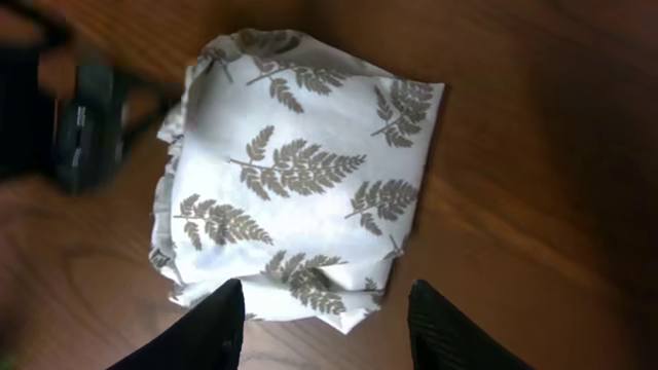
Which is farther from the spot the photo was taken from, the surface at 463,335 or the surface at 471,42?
The surface at 471,42
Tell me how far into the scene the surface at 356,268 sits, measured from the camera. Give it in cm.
29.6 centimetres
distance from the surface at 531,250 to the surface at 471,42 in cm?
20.6 centimetres
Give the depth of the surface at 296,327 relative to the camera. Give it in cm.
31.8 centimetres
